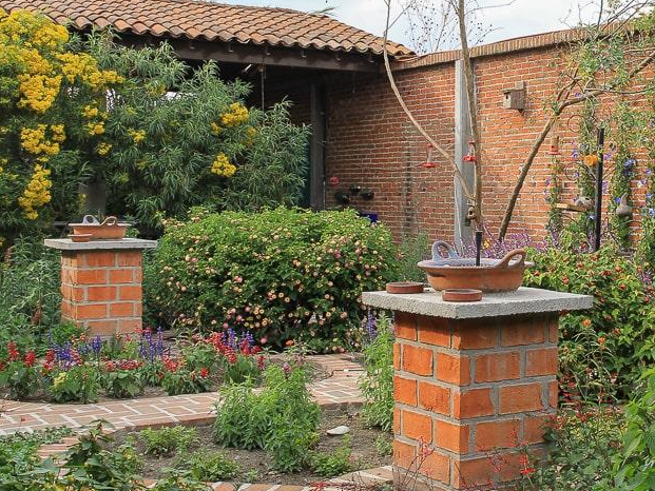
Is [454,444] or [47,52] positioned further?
[47,52]

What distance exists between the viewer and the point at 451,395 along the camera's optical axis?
3.33 meters

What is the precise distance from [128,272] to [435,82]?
6.02m

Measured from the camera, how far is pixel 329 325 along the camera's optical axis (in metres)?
8.34

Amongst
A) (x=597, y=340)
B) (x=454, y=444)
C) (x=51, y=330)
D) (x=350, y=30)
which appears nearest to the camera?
(x=454, y=444)

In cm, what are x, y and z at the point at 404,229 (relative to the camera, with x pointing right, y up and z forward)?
(103, 22, 1278)

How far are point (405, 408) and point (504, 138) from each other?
7.77 metres

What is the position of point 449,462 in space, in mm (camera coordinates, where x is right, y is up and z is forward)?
(431, -765, 3362)

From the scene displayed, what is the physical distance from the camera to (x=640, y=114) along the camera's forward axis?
8705mm

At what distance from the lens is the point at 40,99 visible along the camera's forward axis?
10235 mm

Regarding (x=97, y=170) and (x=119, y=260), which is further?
(x=97, y=170)

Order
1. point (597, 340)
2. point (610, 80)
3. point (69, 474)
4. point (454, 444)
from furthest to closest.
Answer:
point (610, 80) > point (597, 340) > point (454, 444) > point (69, 474)

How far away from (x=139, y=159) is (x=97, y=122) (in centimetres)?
62

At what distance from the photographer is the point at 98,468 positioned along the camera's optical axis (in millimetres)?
2293

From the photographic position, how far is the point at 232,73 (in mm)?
15091

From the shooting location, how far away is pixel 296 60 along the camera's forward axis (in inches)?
515

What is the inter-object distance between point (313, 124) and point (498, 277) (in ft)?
35.5

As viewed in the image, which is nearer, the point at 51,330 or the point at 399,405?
the point at 399,405

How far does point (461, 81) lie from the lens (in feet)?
37.8

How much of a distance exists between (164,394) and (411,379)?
2.88 meters

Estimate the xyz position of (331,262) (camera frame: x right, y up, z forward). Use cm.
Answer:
(4, -15, 820)

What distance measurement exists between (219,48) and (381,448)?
916 cm

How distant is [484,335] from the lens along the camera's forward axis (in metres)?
3.34
